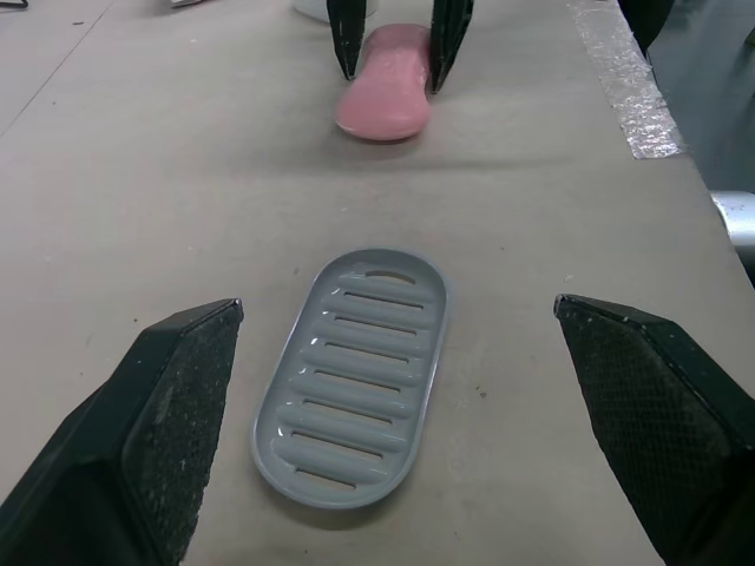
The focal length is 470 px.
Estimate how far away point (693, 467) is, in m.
0.063
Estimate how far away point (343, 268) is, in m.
0.197
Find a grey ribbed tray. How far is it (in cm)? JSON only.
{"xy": [336, 429], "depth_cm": 15.6}
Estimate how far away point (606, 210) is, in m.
0.204
